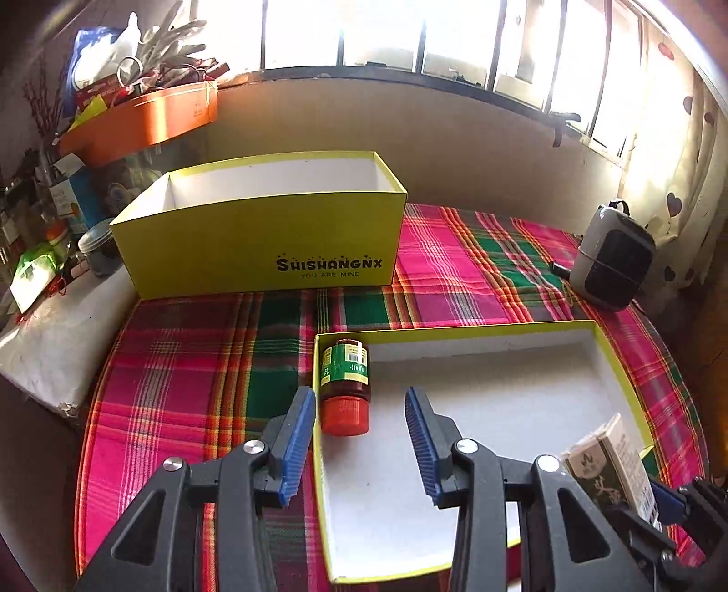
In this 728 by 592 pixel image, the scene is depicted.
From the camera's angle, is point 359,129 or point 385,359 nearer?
point 385,359

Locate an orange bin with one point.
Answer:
[141,119]

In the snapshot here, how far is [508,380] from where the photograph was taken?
0.20 metres

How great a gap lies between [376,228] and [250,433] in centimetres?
18.1

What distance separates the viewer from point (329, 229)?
0.21 metres

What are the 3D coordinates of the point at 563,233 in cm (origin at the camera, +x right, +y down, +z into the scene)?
(40.9, -17.5, 43.8)

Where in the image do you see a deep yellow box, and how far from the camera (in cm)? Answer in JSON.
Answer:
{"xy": [273, 237], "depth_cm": 21.2}

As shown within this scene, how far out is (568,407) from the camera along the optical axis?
185 millimetres

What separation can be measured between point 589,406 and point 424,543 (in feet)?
0.63

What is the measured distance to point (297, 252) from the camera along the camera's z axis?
0.23 m

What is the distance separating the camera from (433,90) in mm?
356

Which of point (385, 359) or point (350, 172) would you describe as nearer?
point (385, 359)

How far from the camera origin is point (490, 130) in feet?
1.30

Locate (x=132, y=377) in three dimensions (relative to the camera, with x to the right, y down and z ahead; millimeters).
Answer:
(-193, 49, 174)

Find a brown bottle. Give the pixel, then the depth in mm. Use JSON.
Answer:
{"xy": [345, 385], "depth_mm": 158}

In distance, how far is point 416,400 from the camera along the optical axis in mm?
104

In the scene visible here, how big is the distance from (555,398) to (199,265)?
1.100 ft

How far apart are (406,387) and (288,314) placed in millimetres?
116

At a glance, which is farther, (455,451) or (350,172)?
(350,172)

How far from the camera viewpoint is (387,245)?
234 millimetres

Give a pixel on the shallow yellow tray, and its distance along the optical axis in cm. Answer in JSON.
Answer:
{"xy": [455, 334], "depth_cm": 19.7}
